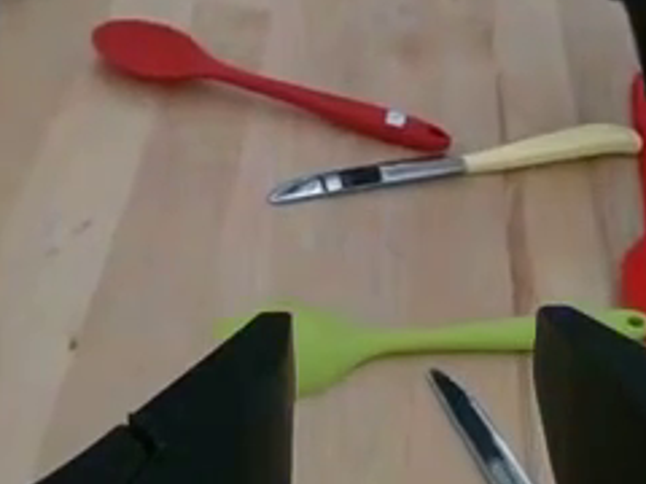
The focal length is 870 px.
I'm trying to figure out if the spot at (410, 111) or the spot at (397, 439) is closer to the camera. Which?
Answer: the spot at (397, 439)
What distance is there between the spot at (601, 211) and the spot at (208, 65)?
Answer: approximately 22.0 cm
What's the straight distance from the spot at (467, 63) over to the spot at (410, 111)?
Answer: approximately 6.3 cm
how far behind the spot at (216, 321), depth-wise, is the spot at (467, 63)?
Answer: approximately 14.4 cm
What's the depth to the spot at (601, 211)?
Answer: approximately 45.1 cm
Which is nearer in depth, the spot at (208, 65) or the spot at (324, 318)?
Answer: the spot at (324, 318)
